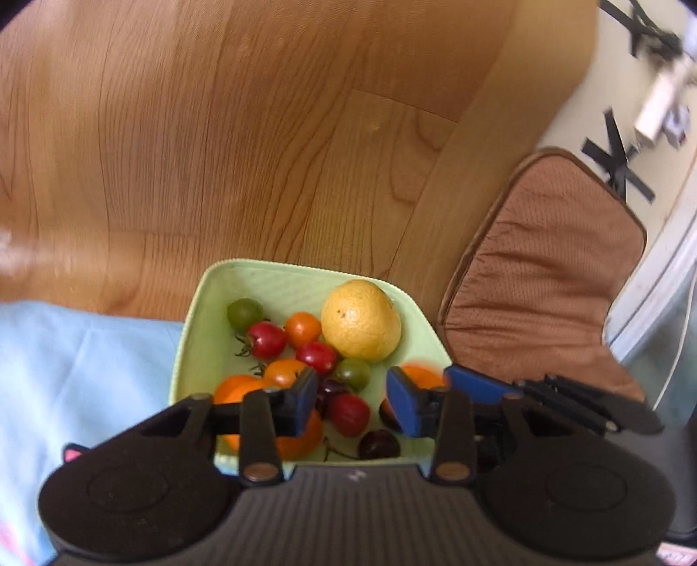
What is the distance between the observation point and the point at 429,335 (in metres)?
0.24

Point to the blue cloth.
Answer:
[78,362]

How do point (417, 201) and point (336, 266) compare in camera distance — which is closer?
point (417, 201)

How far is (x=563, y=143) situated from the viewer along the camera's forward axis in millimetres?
249

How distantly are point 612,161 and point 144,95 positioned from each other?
1.504ft

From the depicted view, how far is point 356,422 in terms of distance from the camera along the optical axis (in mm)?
185

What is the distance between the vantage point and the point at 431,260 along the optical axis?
0.32 m

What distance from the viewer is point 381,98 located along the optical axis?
0.632ft

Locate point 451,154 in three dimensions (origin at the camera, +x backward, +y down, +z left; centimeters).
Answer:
(-23.7, -11.7, -7.7)

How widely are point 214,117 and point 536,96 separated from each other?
0.806ft

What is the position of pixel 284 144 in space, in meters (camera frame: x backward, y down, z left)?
(-0.208, -0.109, 0.051)

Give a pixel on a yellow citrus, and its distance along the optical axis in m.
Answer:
[360, 321], 0.229 m

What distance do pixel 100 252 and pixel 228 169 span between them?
0.468 ft

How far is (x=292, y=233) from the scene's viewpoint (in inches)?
10.43

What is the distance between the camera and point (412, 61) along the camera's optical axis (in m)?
0.17

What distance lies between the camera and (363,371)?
0.739 ft

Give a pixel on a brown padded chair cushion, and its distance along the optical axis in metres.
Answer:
(544, 269), 0.331 metres

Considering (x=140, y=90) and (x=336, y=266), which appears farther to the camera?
(x=336, y=266)

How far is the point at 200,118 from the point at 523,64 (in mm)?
238

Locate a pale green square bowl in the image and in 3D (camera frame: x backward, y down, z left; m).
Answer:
(205, 305), at (-0.205, 0.005, 0.103)
